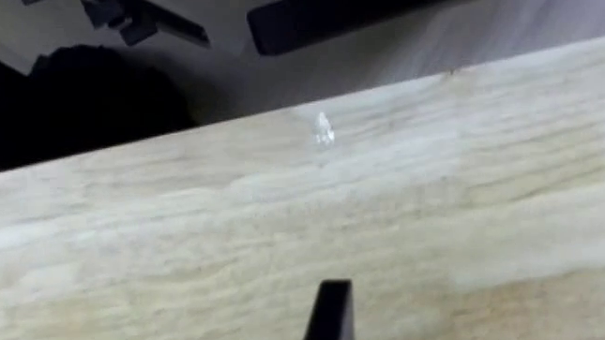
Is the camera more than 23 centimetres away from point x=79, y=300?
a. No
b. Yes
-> b. Yes
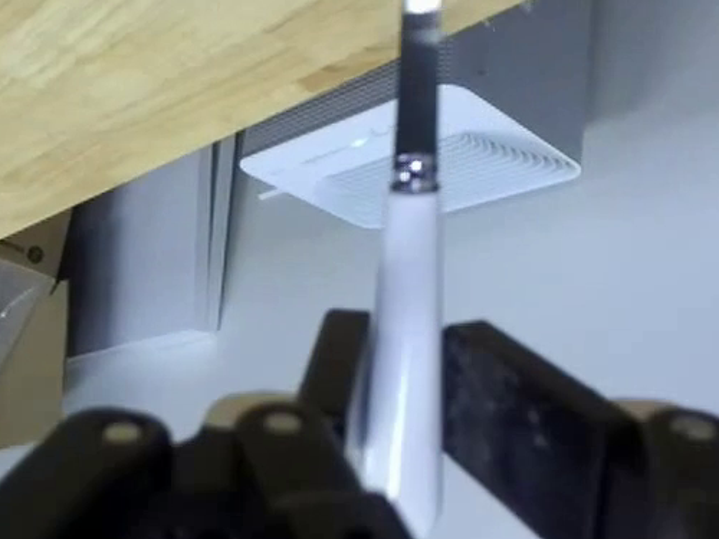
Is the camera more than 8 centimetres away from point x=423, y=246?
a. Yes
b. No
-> a. Yes
